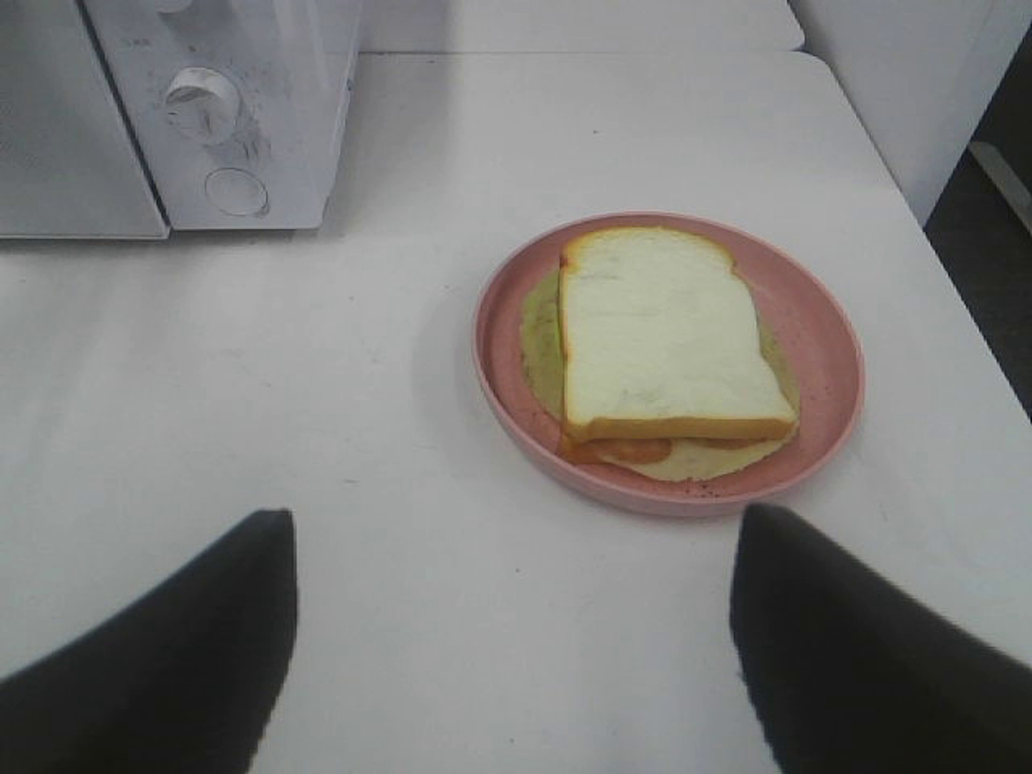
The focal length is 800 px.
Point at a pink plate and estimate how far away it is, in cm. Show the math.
Location: (811, 326)
Edge pixels: (476, 364), (861, 364)
Size in the image = 861 - 476 = 385 px
Physical size ≈ 20.5 cm
Depth = focal length × physical size / size in the image = 800 × 20.5 / 385 = 42.6 cm
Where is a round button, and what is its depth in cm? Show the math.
Location: (234, 192)
Edge pixels: (205, 191), (266, 191)
Size in the image = 266 - 205 = 61 px
Physical size ≈ 3.6 cm
Depth = focal length × physical size / size in the image = 800 × 3.6 / 61 = 47.2 cm
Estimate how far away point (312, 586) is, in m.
0.374
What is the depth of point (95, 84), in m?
0.432
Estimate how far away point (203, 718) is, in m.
0.086
